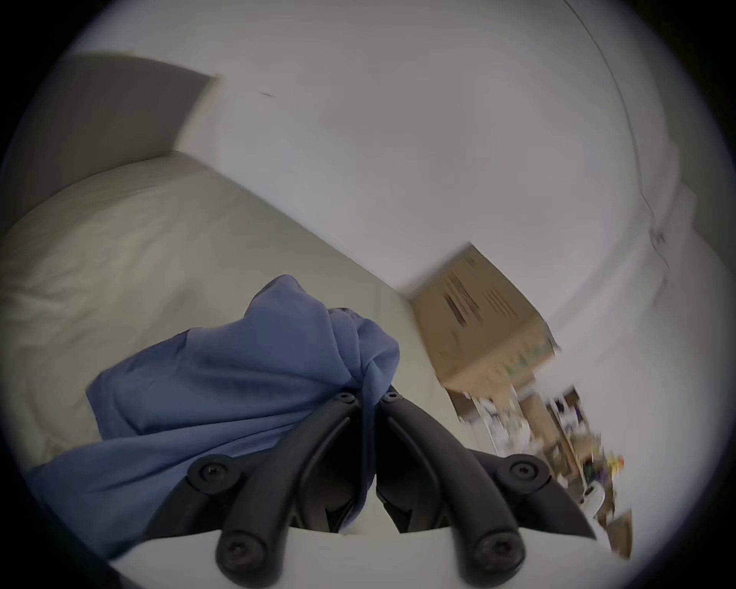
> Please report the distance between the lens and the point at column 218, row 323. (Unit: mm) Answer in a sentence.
The distance between the lens and the point at column 218, row 323 is 359 millimeters.
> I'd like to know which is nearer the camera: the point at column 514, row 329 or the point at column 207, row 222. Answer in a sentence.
Looking at the point at column 514, row 329 and the point at column 207, row 222, the camera sits closer to the point at column 207, row 222.
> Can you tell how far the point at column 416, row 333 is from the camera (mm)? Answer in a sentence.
The camera sees the point at column 416, row 333 at a depth of 1019 millimeters.
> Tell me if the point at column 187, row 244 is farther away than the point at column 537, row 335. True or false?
false
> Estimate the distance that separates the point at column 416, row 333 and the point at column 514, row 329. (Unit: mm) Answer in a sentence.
The 3D distance between the point at column 416, row 333 and the point at column 514, row 329 comes to 457 millimeters.
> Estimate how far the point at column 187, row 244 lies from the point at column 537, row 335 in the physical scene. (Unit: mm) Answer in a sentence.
From the point at column 537, row 335 to the point at column 187, row 244 it is 1227 millimeters.
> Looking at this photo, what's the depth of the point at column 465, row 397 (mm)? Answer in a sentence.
The point at column 465, row 397 lies at roughly 922 millimeters from the camera.
